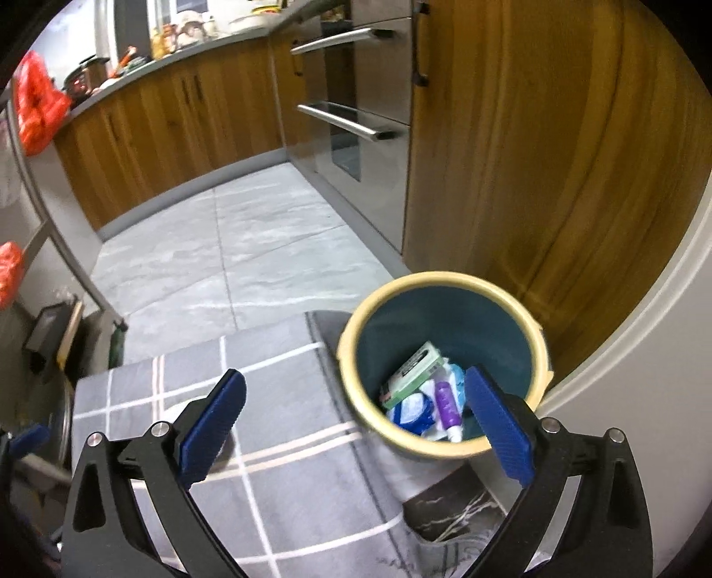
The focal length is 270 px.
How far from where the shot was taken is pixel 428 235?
0.51m

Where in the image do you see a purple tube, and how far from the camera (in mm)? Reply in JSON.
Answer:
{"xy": [445, 407], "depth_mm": 383}

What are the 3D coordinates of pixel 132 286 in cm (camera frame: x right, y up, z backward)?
(-86.4, 3.1, -79.6)

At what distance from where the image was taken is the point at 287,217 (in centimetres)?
98.8

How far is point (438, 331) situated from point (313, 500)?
12.98 inches

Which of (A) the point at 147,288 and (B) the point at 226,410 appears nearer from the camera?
(B) the point at 226,410

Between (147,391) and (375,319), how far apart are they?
36.8 cm

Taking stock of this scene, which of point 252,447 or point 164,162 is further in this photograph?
point 164,162

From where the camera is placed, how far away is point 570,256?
0.24m

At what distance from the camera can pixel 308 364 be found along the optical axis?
1.111ft

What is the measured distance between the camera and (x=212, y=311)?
2.302 feet

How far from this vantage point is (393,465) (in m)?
0.44

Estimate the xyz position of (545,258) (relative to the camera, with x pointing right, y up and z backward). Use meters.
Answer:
(0.235, 0.044, -0.281)

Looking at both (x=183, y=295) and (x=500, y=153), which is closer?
(x=500, y=153)

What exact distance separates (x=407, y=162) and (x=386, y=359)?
14.30 inches

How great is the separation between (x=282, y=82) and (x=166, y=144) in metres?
0.64

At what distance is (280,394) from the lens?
0.31 meters

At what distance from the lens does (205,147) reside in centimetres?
107.4
